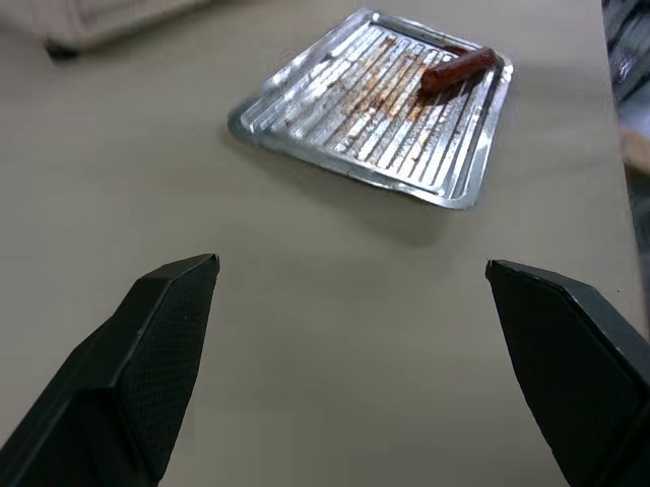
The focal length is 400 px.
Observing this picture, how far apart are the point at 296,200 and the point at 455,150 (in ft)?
0.362

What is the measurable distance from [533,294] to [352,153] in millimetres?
156

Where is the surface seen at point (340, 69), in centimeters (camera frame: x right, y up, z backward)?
(1.1, 12.4, -28.1)

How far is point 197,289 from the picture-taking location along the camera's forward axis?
0.086 meters

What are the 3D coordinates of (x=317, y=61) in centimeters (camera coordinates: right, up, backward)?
(-0.5, 13.0, -28.1)

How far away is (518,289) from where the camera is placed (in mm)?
86

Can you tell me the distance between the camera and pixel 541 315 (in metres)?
0.076

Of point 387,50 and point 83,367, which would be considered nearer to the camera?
point 83,367

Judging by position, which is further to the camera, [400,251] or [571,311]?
[400,251]

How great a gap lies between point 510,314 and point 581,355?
0.023 meters

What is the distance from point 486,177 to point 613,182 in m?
0.095

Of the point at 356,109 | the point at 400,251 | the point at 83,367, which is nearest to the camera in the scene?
the point at 83,367

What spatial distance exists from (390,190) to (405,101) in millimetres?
95

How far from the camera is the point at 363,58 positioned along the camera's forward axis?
0.980ft

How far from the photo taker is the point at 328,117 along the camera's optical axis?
0.787ft

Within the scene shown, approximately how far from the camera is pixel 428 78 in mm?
280

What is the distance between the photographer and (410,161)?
0.227 metres

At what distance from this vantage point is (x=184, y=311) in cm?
7.6

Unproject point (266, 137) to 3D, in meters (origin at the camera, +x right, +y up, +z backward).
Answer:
(-0.031, 0.058, -0.215)

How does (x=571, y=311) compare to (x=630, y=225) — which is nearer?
(x=571, y=311)

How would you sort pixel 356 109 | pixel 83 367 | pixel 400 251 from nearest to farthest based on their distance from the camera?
pixel 83 367
pixel 400 251
pixel 356 109

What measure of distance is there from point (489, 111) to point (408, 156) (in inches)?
3.54

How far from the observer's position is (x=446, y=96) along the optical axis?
0.926 ft
